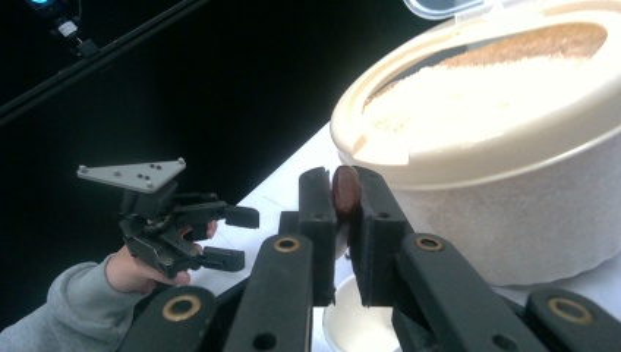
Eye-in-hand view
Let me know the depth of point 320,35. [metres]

It's 1.294 metres away.

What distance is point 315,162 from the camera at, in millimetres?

550 millimetres or so.

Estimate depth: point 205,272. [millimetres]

454 millimetres.

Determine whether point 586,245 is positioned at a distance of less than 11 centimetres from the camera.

No

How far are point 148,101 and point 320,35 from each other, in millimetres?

707 millimetres

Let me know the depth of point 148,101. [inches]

It's about 39.8 inches away.

